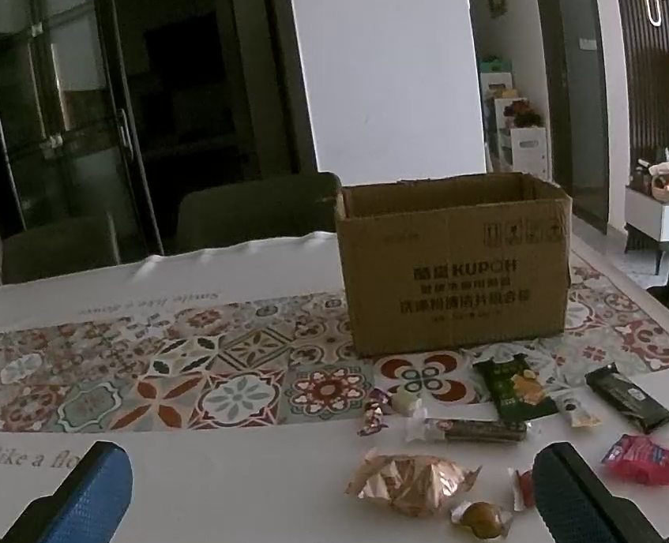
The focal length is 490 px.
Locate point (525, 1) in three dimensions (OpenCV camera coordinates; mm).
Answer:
(1536, -2222, 3292)

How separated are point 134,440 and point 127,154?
1.601 meters

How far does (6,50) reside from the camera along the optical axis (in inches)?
62.26

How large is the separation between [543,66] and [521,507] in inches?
149.59

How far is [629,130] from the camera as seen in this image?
229.0 centimetres

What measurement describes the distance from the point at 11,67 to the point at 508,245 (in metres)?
2.118

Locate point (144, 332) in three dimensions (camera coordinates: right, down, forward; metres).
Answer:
(-0.268, 0.083, 0.644)

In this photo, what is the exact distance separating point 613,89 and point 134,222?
103.57 inches

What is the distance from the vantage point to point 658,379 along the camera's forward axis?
0.380 meters

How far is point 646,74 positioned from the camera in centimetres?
213.7

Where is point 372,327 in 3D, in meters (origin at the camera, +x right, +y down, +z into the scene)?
(0.038, 0.056, 0.485)

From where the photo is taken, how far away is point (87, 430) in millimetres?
437

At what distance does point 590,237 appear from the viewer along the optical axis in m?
2.770

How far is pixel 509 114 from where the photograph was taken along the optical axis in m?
3.759

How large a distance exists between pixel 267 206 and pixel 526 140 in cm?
315.2

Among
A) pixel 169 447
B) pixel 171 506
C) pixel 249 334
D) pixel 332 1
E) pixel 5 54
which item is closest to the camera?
pixel 171 506

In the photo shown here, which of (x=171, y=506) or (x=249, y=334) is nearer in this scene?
(x=171, y=506)

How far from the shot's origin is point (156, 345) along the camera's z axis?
60.3 cm

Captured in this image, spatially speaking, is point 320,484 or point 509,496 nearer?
point 509,496

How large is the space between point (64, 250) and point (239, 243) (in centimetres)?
44.5

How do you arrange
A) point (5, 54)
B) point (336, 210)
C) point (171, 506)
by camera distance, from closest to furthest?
point (171, 506)
point (336, 210)
point (5, 54)

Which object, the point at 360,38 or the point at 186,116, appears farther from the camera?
the point at 186,116

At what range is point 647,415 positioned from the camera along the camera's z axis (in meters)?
0.328
